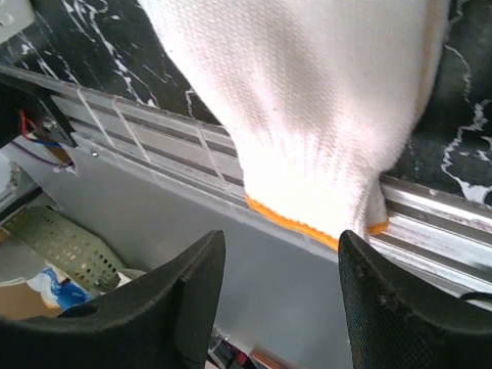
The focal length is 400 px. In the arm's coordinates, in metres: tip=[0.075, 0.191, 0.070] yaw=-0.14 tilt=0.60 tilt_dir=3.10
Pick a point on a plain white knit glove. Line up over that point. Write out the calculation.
Plain white knit glove: pixel (304, 38)
Spot straight below the gripper: (334, 172)
Gap right in the picture ≈ -0.021 m
Gap up in the picture ≈ 0.052 m
Picture right, in the arm's axes = (cos(yaw), sin(yaw)) = (cos(-0.14), sin(-0.14)) = (0.990, -0.140)
Picture up, in the arm's axes = (-sin(yaw), cos(yaw)) = (0.140, 0.990)
Move = gap right × picture right + gap up × picture up = -0.021 × (0.990, -0.140) + 0.052 × (0.140, 0.990) = (-0.014, 0.054) m
Goal = tip + move = (0.075, 0.191) + (-0.014, 0.054) = (0.061, 0.245) m
Distance to move = √((-0.014)² + 0.054²) = 0.056 m
Already lined up (within 0.02 m)? 0.056 ≥ 0.02, so no
